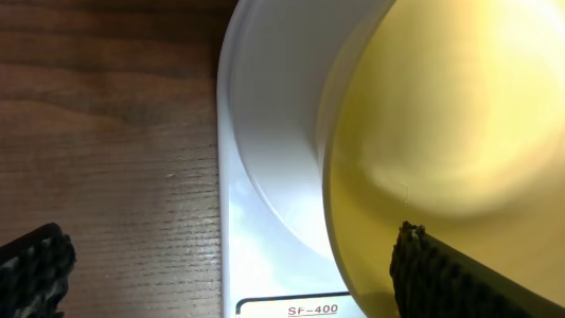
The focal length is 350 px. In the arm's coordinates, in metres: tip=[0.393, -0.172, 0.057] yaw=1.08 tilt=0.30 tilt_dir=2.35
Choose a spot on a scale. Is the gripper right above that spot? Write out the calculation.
Scale: at (266, 170)
Where the gripper would land: (223, 195)
Error right in the picture ≈ 0.014 m
Error up in the picture ≈ 0.014 m
Picture right, in the arm's axes = (cos(yaw), sin(yaw)) = (cos(1.08), sin(1.08)) = (0.471, 0.882)
Picture up, in the arm's axes = (-sin(yaw), cos(yaw)) = (-0.882, 0.471)
Move = error right · picture right + error up · picture up = 0.014 · (0.471, 0.882) + 0.014 · (-0.882, 0.471) = (-0.006, 0.019) m
New position = tip + move = (0.393, -0.172) + (-0.006, 0.019) = (0.387, -0.153) m
Distance to move = √((-0.006)² + 0.019²) = 0.01992 m
Lined up (within 0.02 m)? 0.01992 < 0.02, so yes
